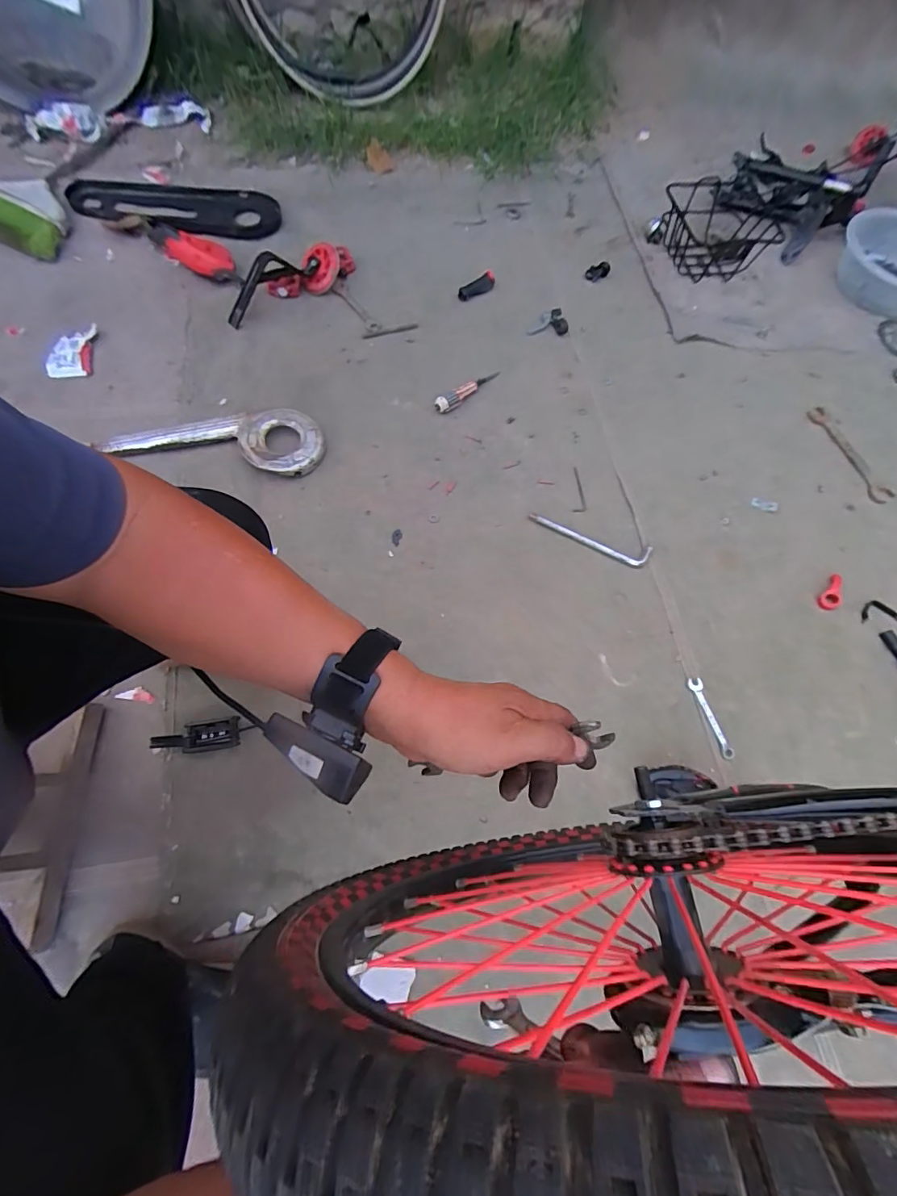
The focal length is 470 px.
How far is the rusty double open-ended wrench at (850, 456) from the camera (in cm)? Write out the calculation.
Opposite edges: (810, 409), (887, 502)
Real span across the line of sight ≈ 27.2 cm
Span in the image = √((887 − 810)² + (502 − 409)²) = 121 px
Distance = focal length × real span / span in the image = 470 × 27.2 / 121 = 105.7 cm
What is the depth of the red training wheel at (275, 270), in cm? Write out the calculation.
Opposite edges: (227, 320), (355, 268)
Real span across the line of sight ≈ 31.9 cm
Span in the image = √((355 − 227)² + (320 − 268)²) = 138 px
Distance = focal length × real span / span in the image = 470 × 31.9 / 138 = 108.6 cm
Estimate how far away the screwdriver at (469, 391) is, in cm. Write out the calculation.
Opposite edges: (434, 408), (498, 376)
Real span across the line of sight ≈ 15.9 cm
Span in the image = √((498 − 434)² + (408 − 376)²) = 72 px
Distance = focal length × real span / span in the image = 470 × 15.9 / 72 = 103.8 cm
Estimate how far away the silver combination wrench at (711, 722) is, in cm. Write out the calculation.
Opposite edges: (691, 677), (732, 759)
Real span across the line of sight ≈ 16.2 cm
Span in the image = √((732 − 691)² + (759 − 677)²) = 92 px
Distance = focal length × real span / span in the image = 470 × 16.2 / 92 = 82.8 cm
